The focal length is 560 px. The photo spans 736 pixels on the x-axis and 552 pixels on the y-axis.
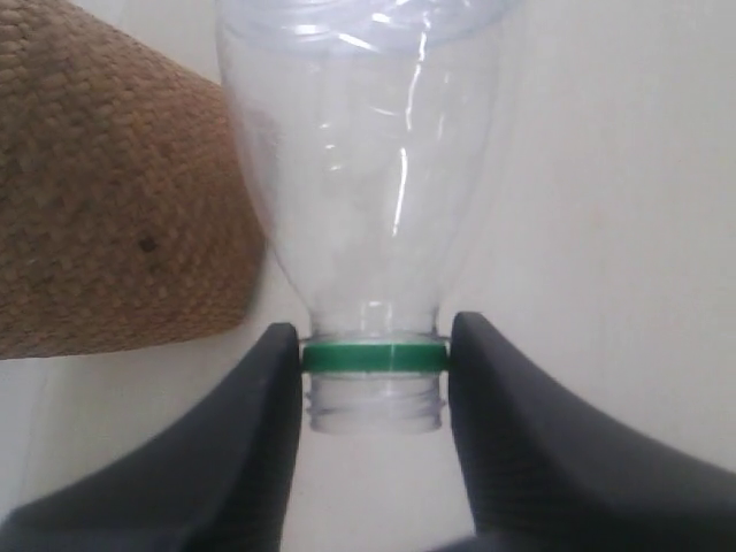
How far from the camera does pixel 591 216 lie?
0.981ft

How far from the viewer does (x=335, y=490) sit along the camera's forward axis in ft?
1.089

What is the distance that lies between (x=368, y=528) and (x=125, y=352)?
0.239 meters

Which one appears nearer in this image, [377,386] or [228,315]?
[377,386]

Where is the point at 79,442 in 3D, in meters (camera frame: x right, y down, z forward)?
(-0.222, 0.149, 0.443)

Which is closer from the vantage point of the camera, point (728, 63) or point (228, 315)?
point (728, 63)

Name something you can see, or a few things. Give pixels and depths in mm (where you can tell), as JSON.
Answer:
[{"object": "green ring", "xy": [374, 355]}, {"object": "basket", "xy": [109, 196], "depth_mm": 276}, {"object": "bottle", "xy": [362, 150]}]

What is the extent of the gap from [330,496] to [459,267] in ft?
0.502

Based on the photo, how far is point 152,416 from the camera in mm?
415

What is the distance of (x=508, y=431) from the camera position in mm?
88

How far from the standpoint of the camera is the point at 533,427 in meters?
0.080

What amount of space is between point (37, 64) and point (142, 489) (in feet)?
0.742

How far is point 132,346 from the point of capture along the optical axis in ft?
1.167

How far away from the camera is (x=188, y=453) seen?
3.00 inches

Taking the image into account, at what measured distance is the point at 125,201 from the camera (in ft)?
0.937

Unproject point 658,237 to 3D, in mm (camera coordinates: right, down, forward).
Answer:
(144, -6, 281)

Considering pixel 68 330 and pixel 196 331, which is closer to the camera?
pixel 68 330

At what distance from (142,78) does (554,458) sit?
0.289 m
